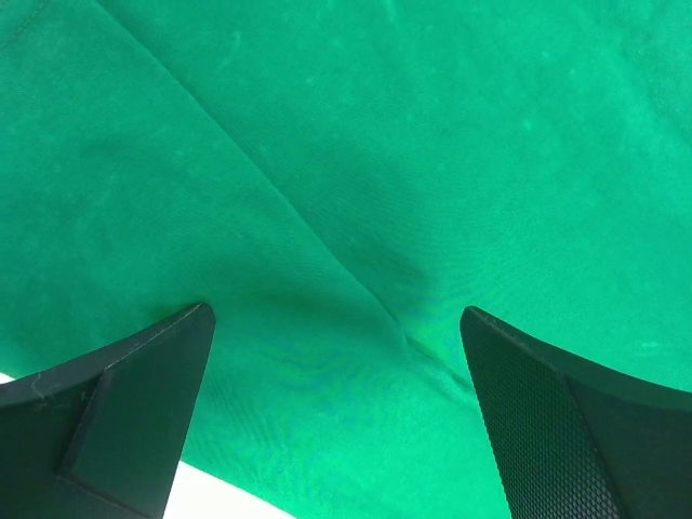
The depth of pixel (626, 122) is 6 inches.
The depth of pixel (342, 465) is 8 inches.
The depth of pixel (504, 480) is 4 inches.
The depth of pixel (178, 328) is 5 inches.
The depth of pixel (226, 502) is 7 inches.
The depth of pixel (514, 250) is 7 inches.
